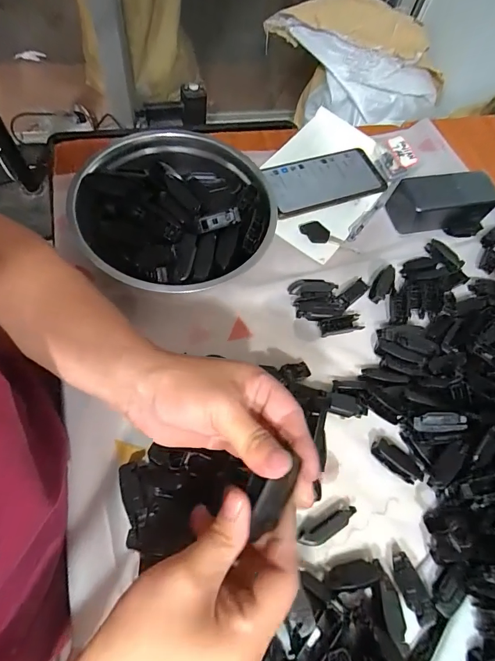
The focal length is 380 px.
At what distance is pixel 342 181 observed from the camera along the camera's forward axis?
486 millimetres

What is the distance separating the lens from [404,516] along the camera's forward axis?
13.95 inches

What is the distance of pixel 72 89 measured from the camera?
4.077 feet

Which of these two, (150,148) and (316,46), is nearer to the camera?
(150,148)

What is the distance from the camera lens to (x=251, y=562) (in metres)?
0.238

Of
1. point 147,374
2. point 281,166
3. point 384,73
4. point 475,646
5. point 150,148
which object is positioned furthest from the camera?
point 384,73

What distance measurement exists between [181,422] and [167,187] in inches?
10.66

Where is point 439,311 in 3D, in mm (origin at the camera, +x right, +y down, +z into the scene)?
(219, -23, 429)

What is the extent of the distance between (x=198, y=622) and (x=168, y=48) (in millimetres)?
1277

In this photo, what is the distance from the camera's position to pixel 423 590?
31.6cm

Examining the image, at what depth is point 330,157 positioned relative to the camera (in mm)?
498

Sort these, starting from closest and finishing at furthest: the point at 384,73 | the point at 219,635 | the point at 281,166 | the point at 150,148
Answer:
the point at 219,635, the point at 150,148, the point at 281,166, the point at 384,73

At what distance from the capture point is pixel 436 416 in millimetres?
354

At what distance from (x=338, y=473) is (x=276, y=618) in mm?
185

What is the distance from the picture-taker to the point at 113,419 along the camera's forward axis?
0.357 m

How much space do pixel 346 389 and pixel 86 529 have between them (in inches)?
10.00

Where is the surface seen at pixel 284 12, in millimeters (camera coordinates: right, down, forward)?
(93, -785, 894)

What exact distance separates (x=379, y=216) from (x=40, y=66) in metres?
1.394

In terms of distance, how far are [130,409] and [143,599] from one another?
0.098 meters

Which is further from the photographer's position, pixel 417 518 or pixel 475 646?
pixel 417 518

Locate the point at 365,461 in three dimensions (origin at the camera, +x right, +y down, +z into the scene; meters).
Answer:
(0.114, 0.124, 0.372)

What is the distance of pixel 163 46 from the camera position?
3.406 ft

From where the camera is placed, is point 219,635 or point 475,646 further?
point 475,646
